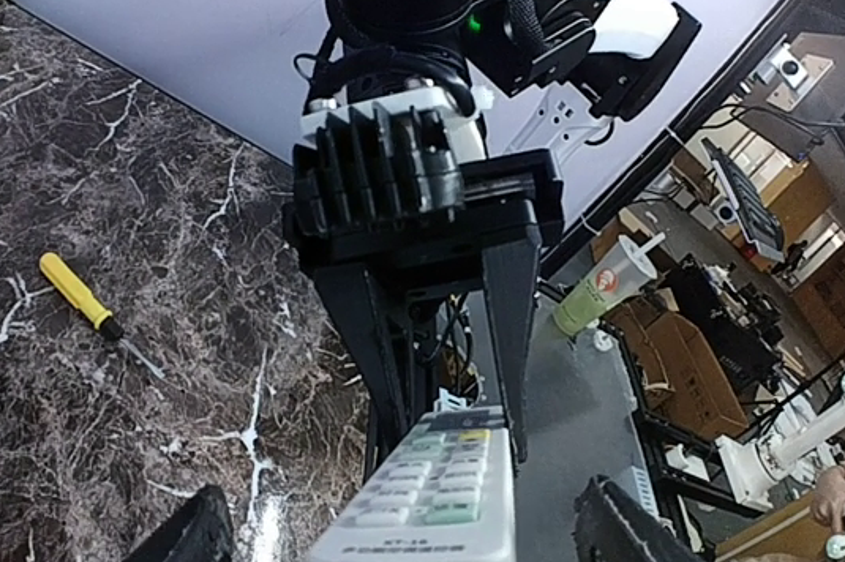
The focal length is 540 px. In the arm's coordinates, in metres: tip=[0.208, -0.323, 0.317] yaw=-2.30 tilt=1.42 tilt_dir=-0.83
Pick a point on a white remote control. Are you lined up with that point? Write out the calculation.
White remote control: pixel (427, 534)
Where the gripper would land, going straight down: (407, 512)
Gap right in the image ≈ 0.001 m
Gap up in the image ≈ -0.007 m
Image right, in the arm's axes = (cos(yaw), sin(yaw)) = (cos(-2.30), sin(-2.30)) = (-0.666, -0.746)
Image up, in the arm's axes = (-sin(yaw), cos(yaw)) = (0.746, -0.666)
Move = gap right · image right + gap up · image up = 0.001 · (-0.666, -0.746) + (-0.007) · (0.746, -0.666) = (-0.006, 0.004) m
Goal = tip + move = (0.208, -0.323) + (-0.006, 0.004) = (0.202, -0.319) m
Distance to move = √((-0.006)² + 0.004²) = 0.007 m
Lined up (within 0.02 m)? 0.007 < 0.02, so yes
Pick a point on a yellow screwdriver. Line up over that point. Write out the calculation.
Yellow screwdriver: pixel (54, 269)
Where the gripper would land, going straight down: (407, 512)
Gap right in the image ≈ -0.154 m
Gap up in the image ≈ 0.254 m
Image right, in the arm's axes = (cos(yaw), sin(yaw)) = (cos(-2.30), sin(-2.30)) = (-0.666, -0.746)
Image up, in the arm's axes = (-sin(yaw), cos(yaw)) = (0.746, -0.666)
Move = gap right · image right + gap up · image up = -0.154 · (-0.666, -0.746) + 0.254 · (0.746, -0.666) = (0.292, -0.054) m
Goal = tip + move = (0.208, -0.323) + (0.292, -0.054) = (0.500, -0.377) m
Distance to move = √(0.292² + (-0.054)²) = 0.297 m
Lined up before moving (within 0.02 m)? 0.297 ≥ 0.02, so no
